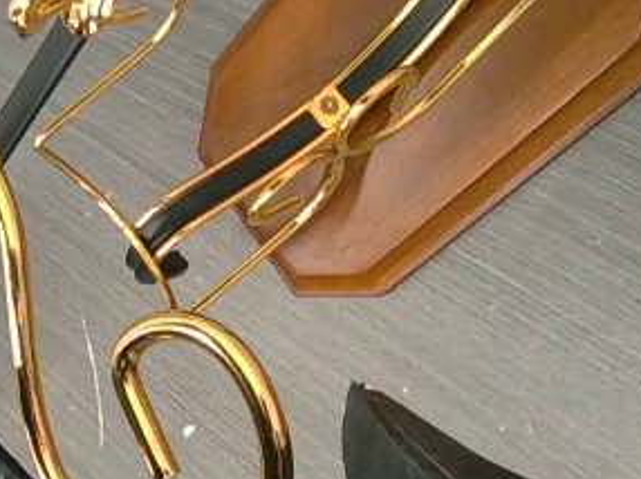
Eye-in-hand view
Along the camera's optical axis, how much farther is pixel <54, 155> than pixel <426, 305>? -> Around 3.5 inches
Is it pixel <328, 182> or pixel <97, 247> that's farther from the camera? -> Pixel <97, 247>
What distance is pixel <158, 184> from the camera at? -> Around 18.5 inches
Verify: pixel <456, 32> has smaller depth from the camera than pixel <225, 399>. Return a boolean. -> True
